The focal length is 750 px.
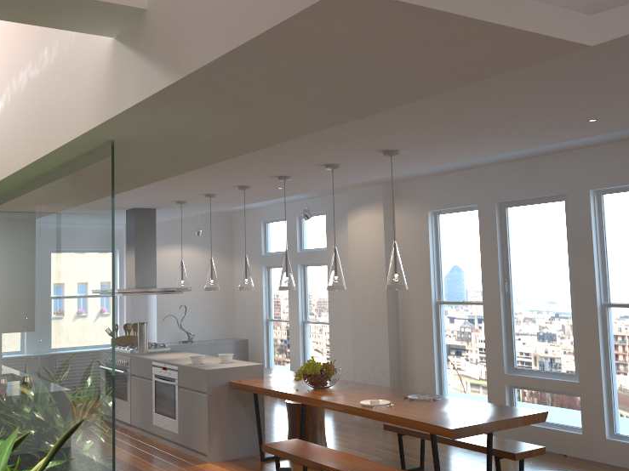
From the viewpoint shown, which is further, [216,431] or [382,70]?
[216,431]

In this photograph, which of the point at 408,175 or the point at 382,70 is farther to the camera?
the point at 408,175

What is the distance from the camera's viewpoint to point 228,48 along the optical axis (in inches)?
81.6

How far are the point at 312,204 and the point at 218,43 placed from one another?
8066 mm

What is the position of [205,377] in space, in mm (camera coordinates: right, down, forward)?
(-996, 1300, 6947)

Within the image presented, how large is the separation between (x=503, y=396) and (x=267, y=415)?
3.05m

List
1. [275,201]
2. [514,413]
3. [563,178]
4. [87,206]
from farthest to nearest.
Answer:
[275,201]
[563,178]
[514,413]
[87,206]

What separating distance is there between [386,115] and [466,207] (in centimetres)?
395

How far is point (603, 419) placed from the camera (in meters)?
6.52

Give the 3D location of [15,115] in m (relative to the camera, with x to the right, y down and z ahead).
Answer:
(-1.67, -0.67, 4.17)

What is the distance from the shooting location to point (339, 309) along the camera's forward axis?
9677 millimetres

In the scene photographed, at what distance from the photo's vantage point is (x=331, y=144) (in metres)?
5.07

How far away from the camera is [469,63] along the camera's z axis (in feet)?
7.42

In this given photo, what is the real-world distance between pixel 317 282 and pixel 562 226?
13.4ft

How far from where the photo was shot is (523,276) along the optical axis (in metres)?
7.32

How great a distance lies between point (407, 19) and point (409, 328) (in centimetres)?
694

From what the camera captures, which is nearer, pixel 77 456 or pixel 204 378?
pixel 77 456

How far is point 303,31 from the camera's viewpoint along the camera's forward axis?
1.92 metres

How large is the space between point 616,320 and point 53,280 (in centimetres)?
470

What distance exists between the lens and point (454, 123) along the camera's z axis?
14.7 feet

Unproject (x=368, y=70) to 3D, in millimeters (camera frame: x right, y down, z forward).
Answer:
(165, -509, 2304)

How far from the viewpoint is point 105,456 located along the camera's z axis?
10.8ft

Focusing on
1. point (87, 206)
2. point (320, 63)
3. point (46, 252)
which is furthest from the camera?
point (46, 252)
